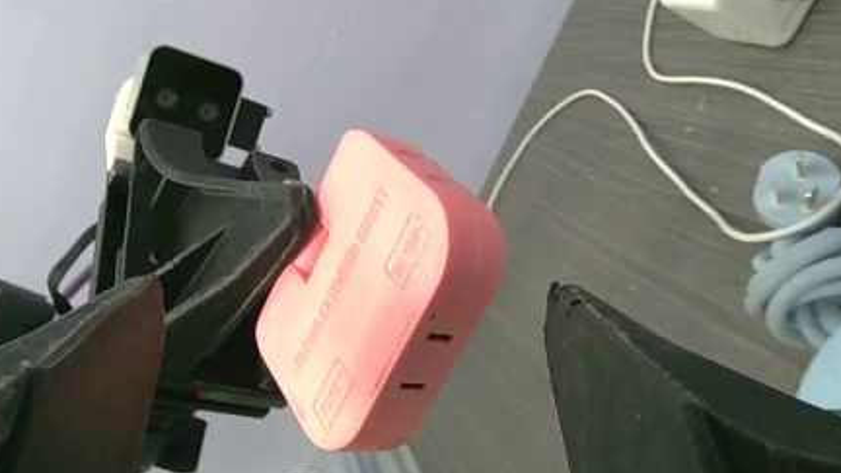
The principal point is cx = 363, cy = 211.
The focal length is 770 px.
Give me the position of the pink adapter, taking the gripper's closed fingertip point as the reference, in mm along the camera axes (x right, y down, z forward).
4, 6, 12

